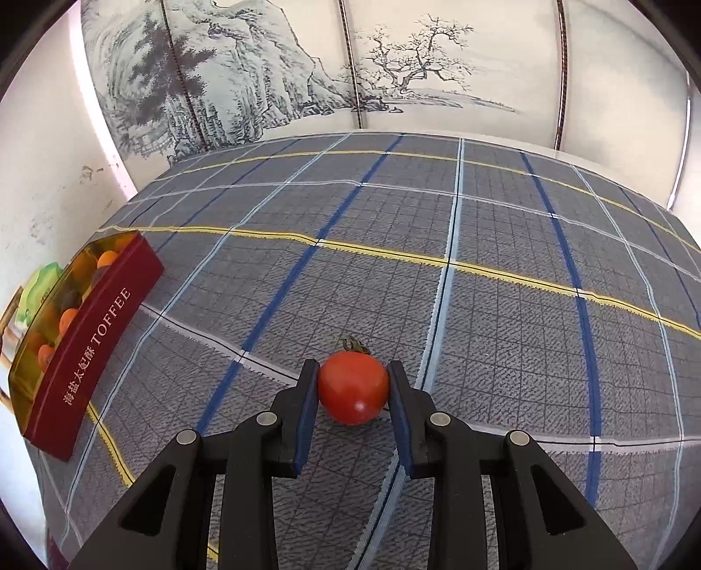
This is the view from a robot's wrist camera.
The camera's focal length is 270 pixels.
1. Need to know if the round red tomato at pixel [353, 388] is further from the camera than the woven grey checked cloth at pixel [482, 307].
No
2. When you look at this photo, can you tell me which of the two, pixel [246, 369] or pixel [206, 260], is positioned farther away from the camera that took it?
pixel [206, 260]
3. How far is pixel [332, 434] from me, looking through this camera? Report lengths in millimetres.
116
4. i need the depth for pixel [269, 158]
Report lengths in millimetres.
410
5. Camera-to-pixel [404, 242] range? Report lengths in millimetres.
201
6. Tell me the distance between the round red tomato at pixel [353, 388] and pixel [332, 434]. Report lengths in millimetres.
34
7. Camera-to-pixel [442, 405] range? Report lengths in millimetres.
117
